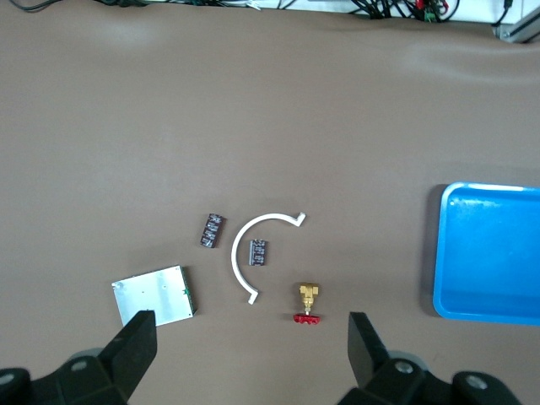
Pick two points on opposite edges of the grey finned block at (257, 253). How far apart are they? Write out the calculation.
Real span ≈ 4.9 cm
Endpoints: (257, 265), (258, 239)
Span in the image = sqrt((258 - 257)^2 + (265 - 239)^2) = 26 px
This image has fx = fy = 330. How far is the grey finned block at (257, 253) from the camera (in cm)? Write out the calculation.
Depth = focal length * real span / span in the image = 330 * 4.9 / 26 = 62.2 cm
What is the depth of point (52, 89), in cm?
63.4
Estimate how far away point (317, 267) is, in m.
0.644
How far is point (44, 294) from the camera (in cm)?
63.3
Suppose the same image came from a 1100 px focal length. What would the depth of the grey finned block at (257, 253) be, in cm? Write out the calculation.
Depth = focal length * real span / span in the image = 1100 * 4.9 / 26 = 207.3 cm
